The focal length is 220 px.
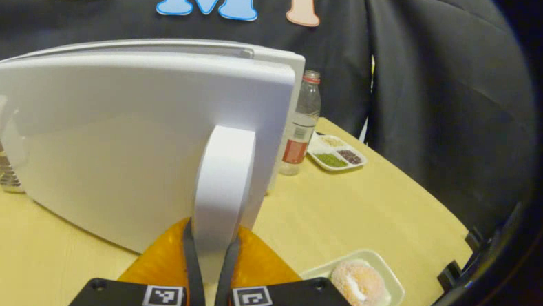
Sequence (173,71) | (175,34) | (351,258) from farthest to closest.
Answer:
(175,34), (351,258), (173,71)

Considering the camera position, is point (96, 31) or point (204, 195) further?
point (96, 31)

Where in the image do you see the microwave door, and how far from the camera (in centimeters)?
(126, 136), 11.1 centimeters

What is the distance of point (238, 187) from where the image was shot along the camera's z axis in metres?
0.10

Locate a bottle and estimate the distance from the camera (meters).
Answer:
(302,122), 0.406 meters

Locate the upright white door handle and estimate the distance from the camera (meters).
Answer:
(223,184), 0.095 meters

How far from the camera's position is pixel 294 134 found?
419 millimetres

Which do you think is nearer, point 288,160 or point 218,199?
point 218,199

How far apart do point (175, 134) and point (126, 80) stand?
0.148 feet

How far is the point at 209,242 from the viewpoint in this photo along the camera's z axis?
0.11 metres

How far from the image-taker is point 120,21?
0.43 meters

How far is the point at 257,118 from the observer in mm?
109

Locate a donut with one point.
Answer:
[358,286]

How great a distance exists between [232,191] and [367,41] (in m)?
1.13

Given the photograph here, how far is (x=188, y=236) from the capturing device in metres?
0.11

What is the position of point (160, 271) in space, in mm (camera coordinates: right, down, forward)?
(-45, 64, 78)

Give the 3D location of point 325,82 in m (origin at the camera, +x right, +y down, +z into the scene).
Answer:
(0.271, -0.363, 0.977)

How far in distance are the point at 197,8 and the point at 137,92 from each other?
691mm

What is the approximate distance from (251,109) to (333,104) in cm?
100.6

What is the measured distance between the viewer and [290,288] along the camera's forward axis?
7.5 centimetres

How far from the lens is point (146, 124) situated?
0.11 meters
